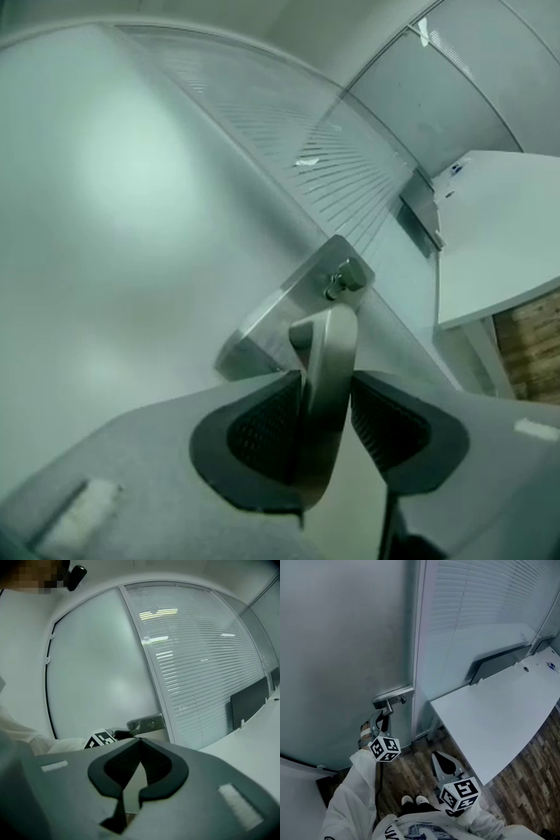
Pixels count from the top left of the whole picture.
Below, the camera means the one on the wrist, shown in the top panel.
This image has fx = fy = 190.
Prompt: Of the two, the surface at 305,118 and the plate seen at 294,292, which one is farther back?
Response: The surface at 305,118, I'd say.

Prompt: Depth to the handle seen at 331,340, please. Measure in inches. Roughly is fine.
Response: Estimated at 4 in.

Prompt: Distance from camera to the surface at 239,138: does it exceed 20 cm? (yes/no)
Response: yes

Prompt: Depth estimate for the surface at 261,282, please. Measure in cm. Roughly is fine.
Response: 22 cm, roughly.

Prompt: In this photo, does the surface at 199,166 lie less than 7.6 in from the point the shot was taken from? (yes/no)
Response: no

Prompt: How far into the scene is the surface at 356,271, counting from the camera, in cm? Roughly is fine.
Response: It's roughly 14 cm from the lens.

